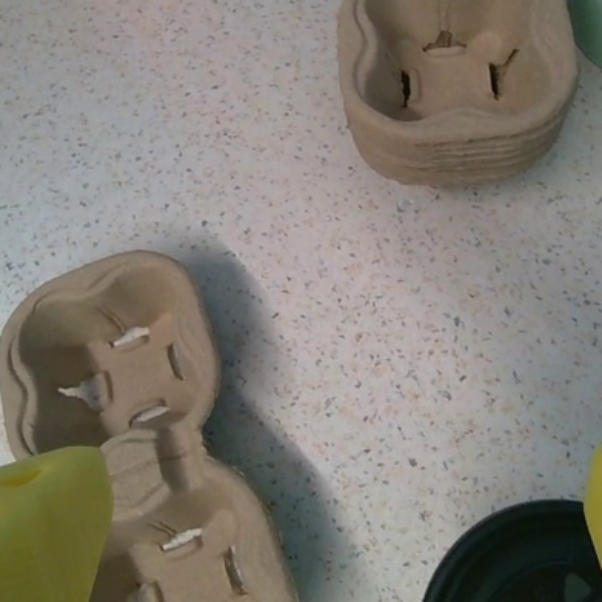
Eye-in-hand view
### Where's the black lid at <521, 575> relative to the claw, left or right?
Right.

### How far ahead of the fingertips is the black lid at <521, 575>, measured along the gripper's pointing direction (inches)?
Roughly 1.6 in.

